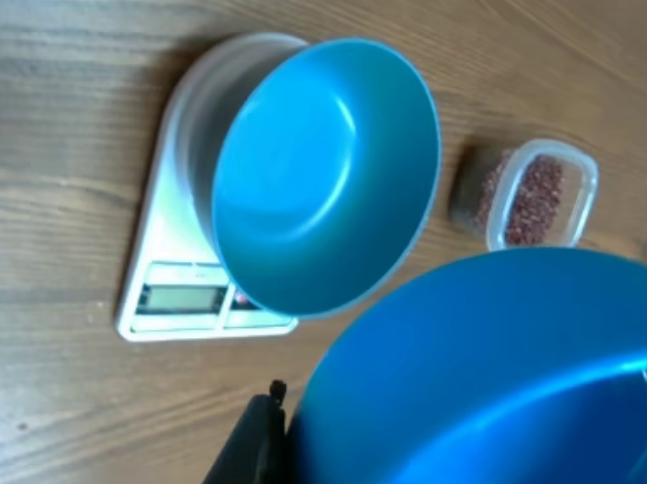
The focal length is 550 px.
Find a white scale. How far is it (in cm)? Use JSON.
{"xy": [183, 303], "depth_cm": 38.5}
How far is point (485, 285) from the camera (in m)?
0.08
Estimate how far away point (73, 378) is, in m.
0.37
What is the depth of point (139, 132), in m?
0.34
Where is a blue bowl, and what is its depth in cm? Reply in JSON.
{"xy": [329, 158], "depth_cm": 38.9}
